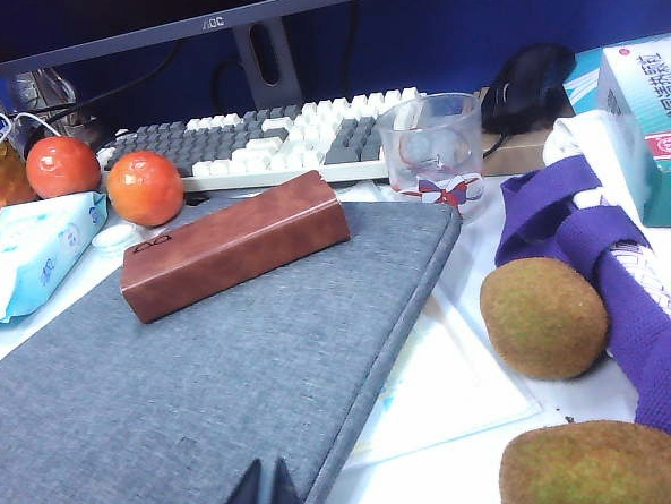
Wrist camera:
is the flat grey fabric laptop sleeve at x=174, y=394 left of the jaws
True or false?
True
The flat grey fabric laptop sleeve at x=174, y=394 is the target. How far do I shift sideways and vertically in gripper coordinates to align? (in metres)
0.073 to the left, 0.131 down
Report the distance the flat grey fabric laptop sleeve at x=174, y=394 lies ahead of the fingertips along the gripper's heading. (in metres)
0.147
